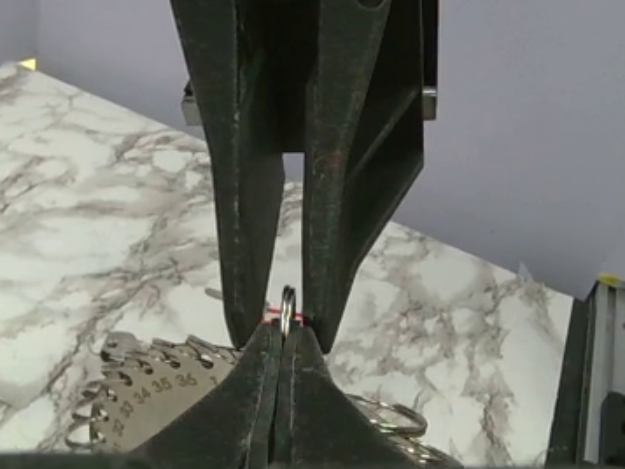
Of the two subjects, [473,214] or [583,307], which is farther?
[473,214]

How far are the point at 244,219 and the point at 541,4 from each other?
583mm

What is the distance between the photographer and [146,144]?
2.459 ft

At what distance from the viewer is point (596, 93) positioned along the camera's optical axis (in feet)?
2.175

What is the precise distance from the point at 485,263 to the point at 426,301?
12.4cm

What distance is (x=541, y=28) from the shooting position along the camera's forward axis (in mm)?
659

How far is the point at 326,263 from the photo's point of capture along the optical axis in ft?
0.496

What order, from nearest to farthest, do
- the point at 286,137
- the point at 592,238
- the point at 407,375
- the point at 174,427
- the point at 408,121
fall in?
1. the point at 174,427
2. the point at 408,121
3. the point at 286,137
4. the point at 407,375
5. the point at 592,238

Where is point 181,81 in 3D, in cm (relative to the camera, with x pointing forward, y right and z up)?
(83.1, -15.8, 18.4)

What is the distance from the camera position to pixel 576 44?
653mm

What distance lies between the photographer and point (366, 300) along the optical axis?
592mm

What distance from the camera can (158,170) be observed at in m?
0.704

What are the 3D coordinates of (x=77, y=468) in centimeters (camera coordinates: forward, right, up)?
(3.3, -1.2, -1.2)

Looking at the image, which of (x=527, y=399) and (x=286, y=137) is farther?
(x=527, y=399)

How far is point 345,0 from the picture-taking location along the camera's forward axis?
0.150m

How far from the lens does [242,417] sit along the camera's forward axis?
0.306 feet

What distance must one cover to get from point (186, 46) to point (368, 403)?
0.361m

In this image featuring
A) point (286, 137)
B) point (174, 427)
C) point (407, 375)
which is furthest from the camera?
point (407, 375)

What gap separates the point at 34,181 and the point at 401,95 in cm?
52.4

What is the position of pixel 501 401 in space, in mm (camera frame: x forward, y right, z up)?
(518, 144, -128)

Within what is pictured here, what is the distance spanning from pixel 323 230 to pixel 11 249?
0.447 meters

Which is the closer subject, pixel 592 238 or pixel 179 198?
pixel 179 198

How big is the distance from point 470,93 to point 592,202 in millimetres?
169
